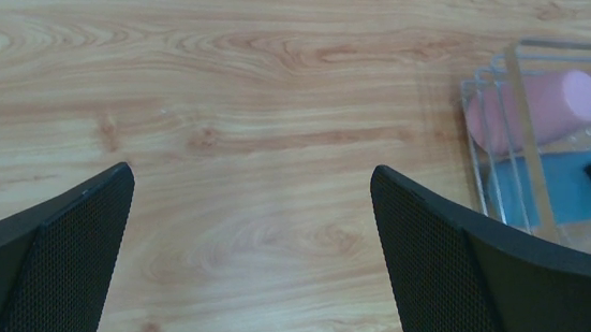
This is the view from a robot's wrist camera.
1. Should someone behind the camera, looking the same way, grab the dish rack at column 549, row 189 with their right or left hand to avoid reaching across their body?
right
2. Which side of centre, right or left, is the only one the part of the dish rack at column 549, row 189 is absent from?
left
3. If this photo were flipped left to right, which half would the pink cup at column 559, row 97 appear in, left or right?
left
